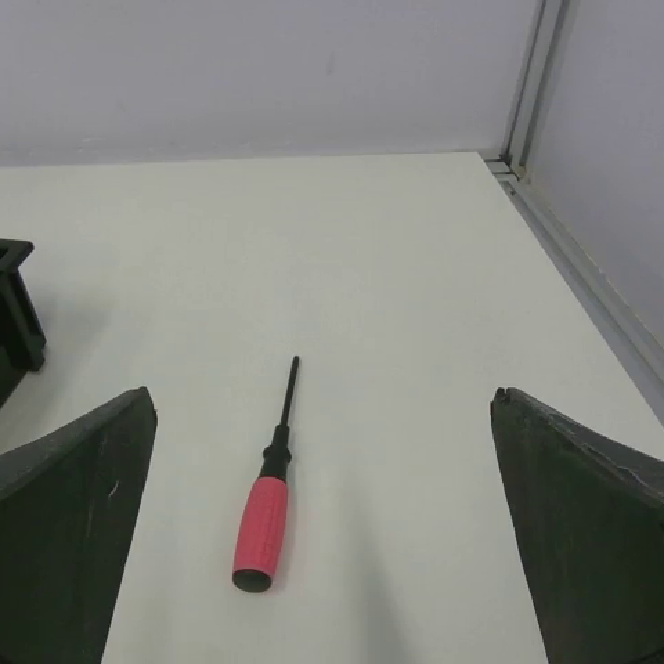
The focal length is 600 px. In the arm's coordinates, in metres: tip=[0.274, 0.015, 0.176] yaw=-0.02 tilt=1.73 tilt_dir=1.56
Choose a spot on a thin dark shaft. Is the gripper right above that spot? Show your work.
Thin dark shaft: at (295, 356)
Going straight down, the gripper lands at: (313, 659)
Error right in the image ≈ -0.017 m
Error up in the image ≈ 0.187 m
Image right, in the arm's axes = (cos(yaw), sin(yaw)) = (cos(-0.02), sin(-0.02)) = (1.000, -0.020)
Image up, in the arm's axes = (-sin(yaw), cos(yaw)) = (0.020, 1.000)
Move = error right * image right + error up * image up = -0.017 * (1.000, -0.020) + 0.187 * (0.020, 1.000) = (-0.013, 0.187) m
Goal = tip + move = (0.274, 0.015) + (-0.013, 0.187) = (0.261, 0.202) m
Distance to move = sqrt((-0.013)^2 + 0.187^2) = 0.187 m
Lined up (within 0.02 m)? 0.187 >= 0.02, so no
